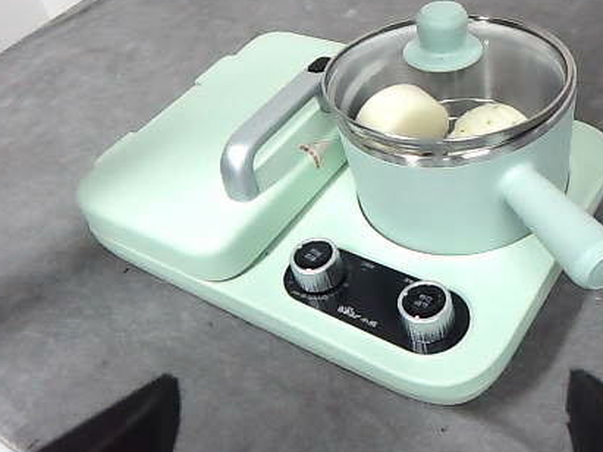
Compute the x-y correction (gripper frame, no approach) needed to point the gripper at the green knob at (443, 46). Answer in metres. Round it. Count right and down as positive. (+0.04, -0.03)
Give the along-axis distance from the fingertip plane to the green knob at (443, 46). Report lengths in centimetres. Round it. 31
